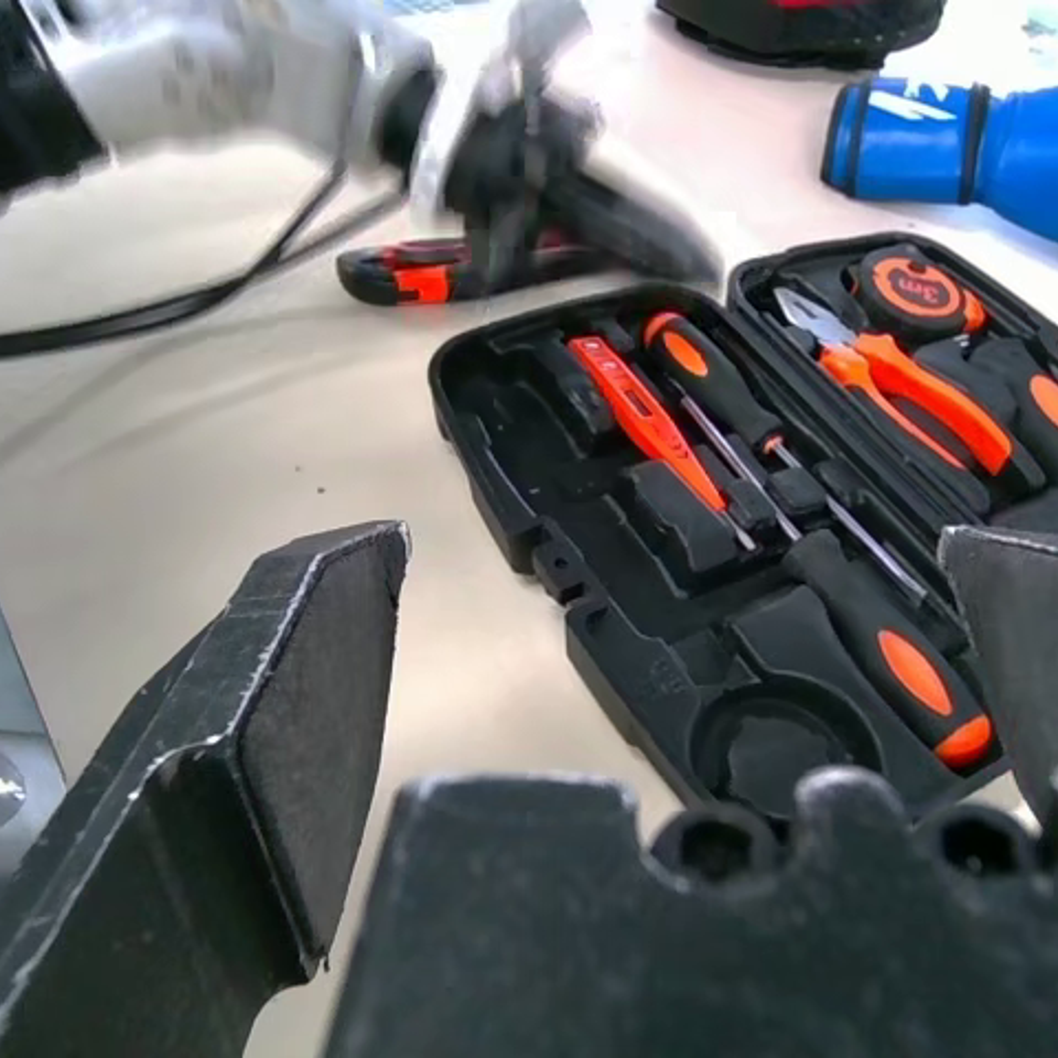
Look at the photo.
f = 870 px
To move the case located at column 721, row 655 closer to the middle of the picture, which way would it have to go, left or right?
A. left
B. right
A. left
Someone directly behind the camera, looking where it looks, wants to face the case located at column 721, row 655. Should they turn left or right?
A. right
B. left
A. right
